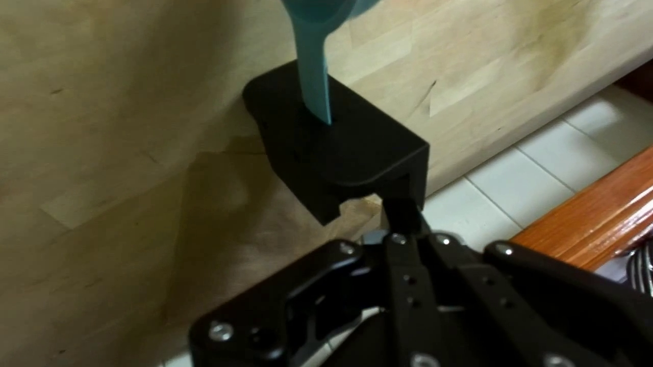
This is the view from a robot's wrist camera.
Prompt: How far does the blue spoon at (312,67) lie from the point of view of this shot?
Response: 138 mm

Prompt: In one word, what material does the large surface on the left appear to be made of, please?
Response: Wood

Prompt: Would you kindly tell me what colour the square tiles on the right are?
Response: White or off-white

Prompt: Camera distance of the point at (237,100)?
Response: 200 mm

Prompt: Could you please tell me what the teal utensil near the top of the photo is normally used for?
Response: It is normally used for scooping, stirring or serving food.

